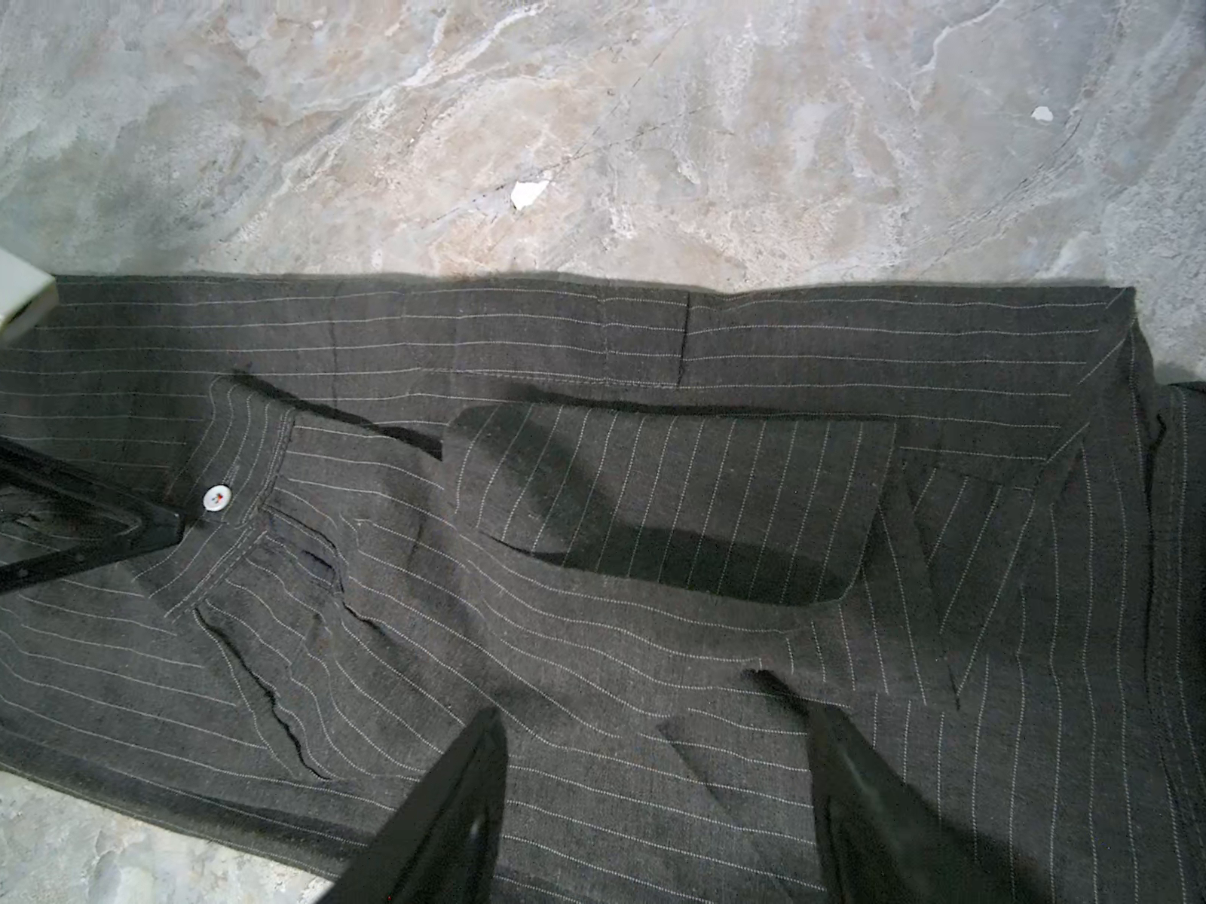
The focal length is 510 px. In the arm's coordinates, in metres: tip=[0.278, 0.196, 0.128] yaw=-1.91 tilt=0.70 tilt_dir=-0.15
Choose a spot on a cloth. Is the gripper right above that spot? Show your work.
Cloth: at (581, 500)
Going straight down, the gripper lands at: (690, 646)
Gap right in the picture ≈ -0.045 m
Gap up in the picture ≈ 0.054 m
Picture right, in the arm's axes = (cos(yaw), sin(yaw)) = (cos(-1.91), sin(-1.91)) = (-0.333, -0.943)
Picture up, in the arm's axes = (-sin(yaw), cos(yaw)) = (0.943, -0.333)
Move = gap right · picture right + gap up · picture up = -0.045 · (-0.333, -0.943) + 0.054 · (0.943, -0.333) = (0.066, 0.024) m
New position = tip + move = (0.278, 0.196) + (0.066, 0.024) = (0.344, 0.220) m
Distance to move = √(0.066² + 0.024²) = 0.070 m
Lined up (within 0.02 m)? 0.070 ≥ 0.02, so no
